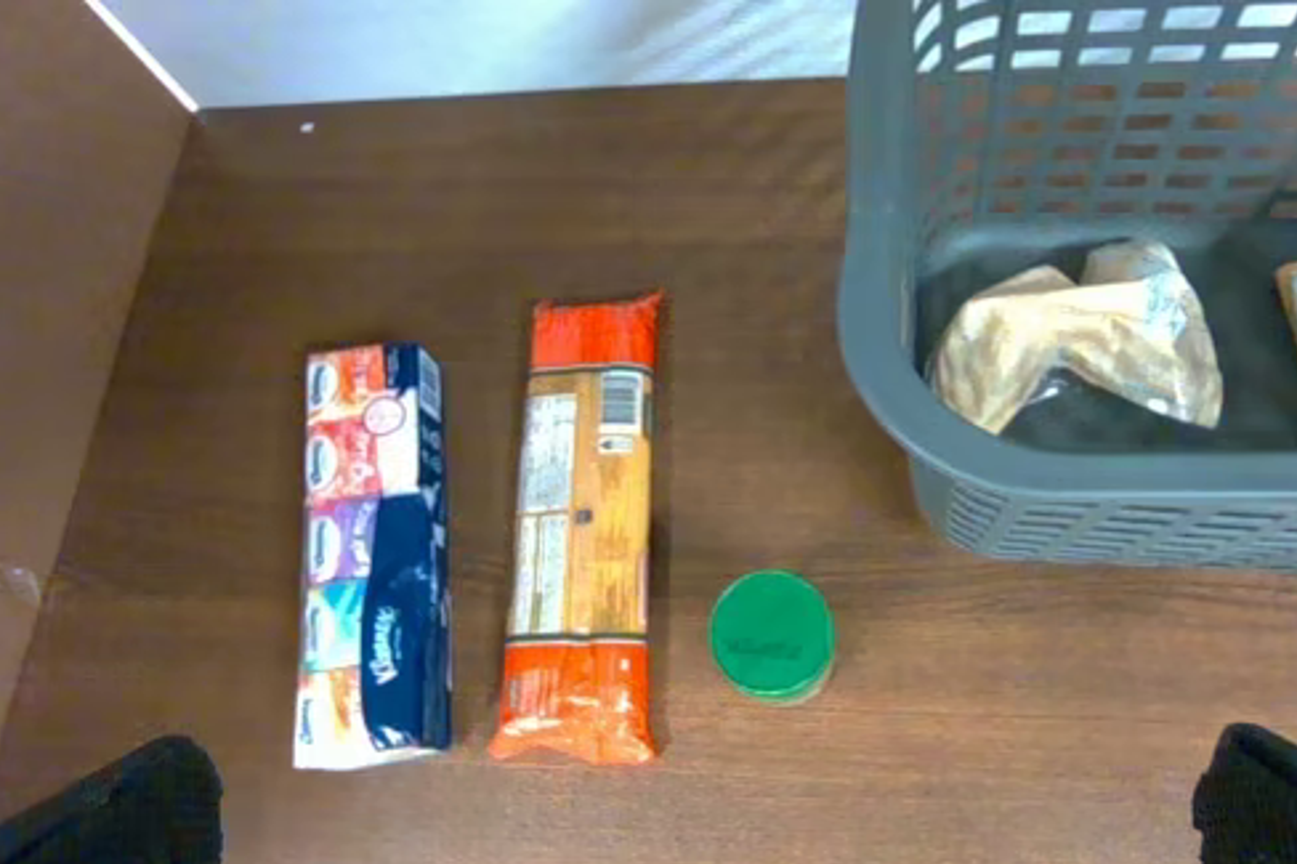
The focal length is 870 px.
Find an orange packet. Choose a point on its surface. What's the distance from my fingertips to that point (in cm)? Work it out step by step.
Where the fingertips would meet: at (752, 786), depth ≈ 9.5 cm
Orange packet: at (580, 564), depth ≈ 53.1 cm
Forward = object depth − fingertip depth = 53.1 − 9.5 = 43.6 cm
Right of the fingertips ≈ -11.0 cm
Down from the fingertips ≈ 1.8 cm
Total distance = √(forward² + right² + down²) = √(43.6² + (-11.0)² + 1.8²) = 45.0 cm
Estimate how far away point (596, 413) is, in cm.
56.3
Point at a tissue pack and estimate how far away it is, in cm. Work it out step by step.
Position in the image: (376, 556)
Edge pixels: (372, 346), (372, 764)
Span in pixels = 764 − 346 = 418 px
Real span ≈ 26.3 cm
Depth = focal length × real span / span in pixels = 870 × 26.3 / 418 = 54.7 cm
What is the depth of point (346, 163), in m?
0.694
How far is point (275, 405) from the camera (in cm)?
62.6
